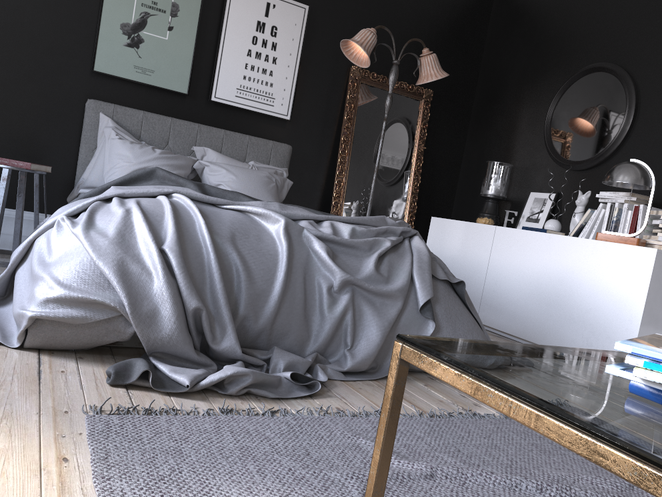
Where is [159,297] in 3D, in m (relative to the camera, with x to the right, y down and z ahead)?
(-0.68, 0.20, 2.35)

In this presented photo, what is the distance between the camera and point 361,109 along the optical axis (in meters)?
5.88

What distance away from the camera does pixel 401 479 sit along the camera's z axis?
1718mm

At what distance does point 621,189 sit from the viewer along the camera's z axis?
4.76 m

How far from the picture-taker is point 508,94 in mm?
6076

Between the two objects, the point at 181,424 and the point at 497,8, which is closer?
the point at 181,424

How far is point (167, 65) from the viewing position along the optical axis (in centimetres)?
503

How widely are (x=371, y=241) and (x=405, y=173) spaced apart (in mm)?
3224

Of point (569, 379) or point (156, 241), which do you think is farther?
point (156, 241)

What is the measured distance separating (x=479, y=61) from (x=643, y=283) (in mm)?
3563

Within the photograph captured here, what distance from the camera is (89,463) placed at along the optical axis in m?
1.50

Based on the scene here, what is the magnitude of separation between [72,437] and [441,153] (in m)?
5.41

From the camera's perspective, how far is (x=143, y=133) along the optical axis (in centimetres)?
490

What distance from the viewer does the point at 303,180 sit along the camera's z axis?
577cm

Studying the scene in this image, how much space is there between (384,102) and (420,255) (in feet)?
10.5

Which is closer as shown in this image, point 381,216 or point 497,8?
point 381,216

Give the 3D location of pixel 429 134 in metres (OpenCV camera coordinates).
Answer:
(1.05, -1.22, 6.34)

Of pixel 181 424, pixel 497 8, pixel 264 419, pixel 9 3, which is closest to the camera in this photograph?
pixel 181 424

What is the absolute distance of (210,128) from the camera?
5160mm

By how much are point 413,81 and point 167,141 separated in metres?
2.66

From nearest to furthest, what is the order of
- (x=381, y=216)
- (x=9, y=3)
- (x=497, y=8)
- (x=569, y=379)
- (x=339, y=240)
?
(x=569, y=379) < (x=339, y=240) < (x=381, y=216) < (x=9, y=3) < (x=497, y=8)

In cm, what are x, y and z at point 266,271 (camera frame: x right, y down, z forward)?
(-30, 11, 270)

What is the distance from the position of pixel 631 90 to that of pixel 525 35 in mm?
1553
